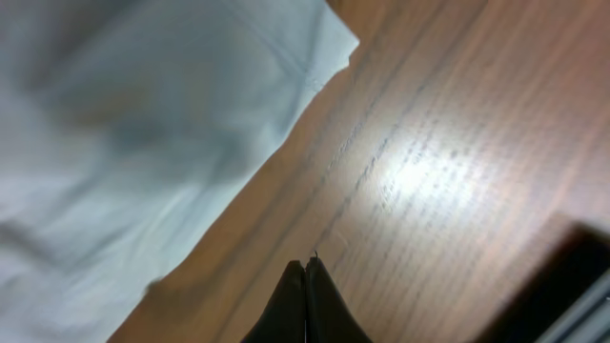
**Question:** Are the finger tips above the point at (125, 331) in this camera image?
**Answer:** Yes

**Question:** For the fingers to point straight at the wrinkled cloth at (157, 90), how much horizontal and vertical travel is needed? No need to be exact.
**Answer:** Left by 2 inches / up by 2 inches

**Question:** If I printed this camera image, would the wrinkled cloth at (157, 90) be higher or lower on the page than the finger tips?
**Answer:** Higher

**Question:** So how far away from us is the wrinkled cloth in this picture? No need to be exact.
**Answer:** About 5 inches

